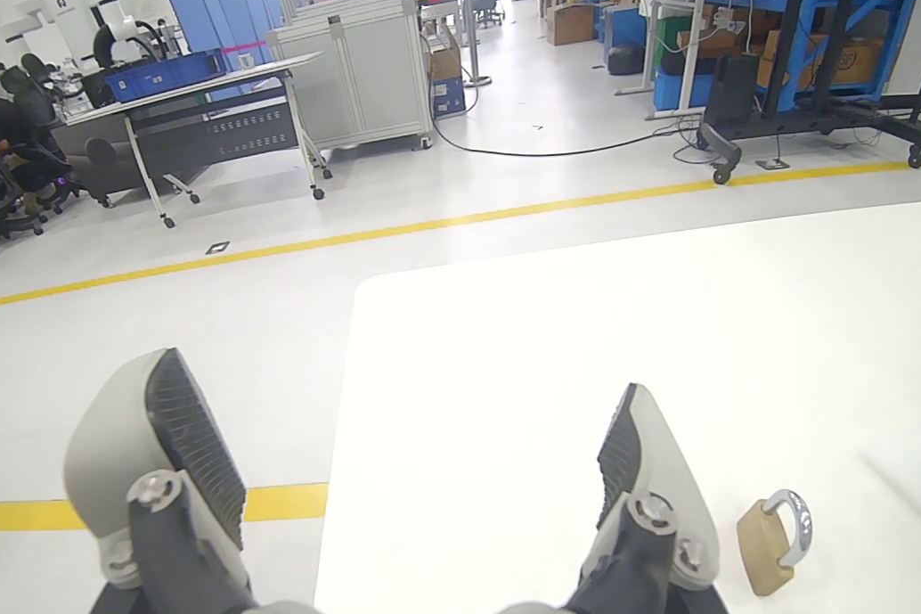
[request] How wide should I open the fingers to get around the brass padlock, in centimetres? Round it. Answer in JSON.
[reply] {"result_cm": 4}
